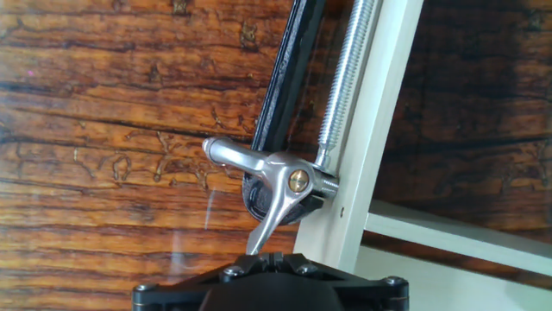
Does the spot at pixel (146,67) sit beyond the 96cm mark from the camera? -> No
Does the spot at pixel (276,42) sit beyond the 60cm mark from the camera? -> No
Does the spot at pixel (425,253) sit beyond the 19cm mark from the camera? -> Yes
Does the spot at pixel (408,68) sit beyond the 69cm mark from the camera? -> No
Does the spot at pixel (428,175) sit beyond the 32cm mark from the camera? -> Yes
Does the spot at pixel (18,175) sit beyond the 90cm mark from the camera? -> No
